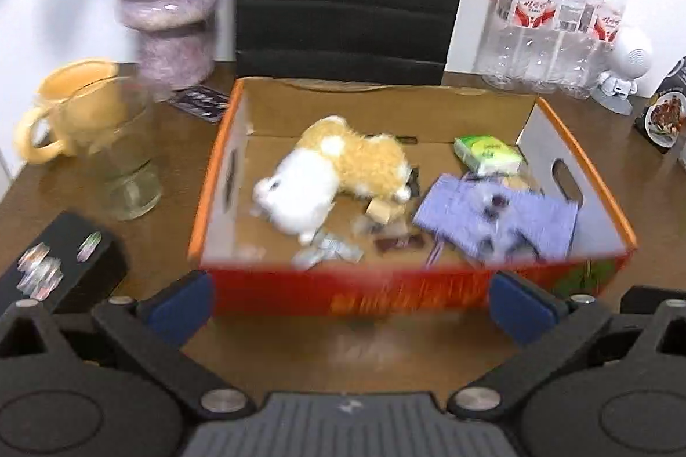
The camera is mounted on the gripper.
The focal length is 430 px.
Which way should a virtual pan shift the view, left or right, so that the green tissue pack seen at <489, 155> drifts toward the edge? Left
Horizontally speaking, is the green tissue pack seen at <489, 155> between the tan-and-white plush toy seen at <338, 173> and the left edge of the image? No
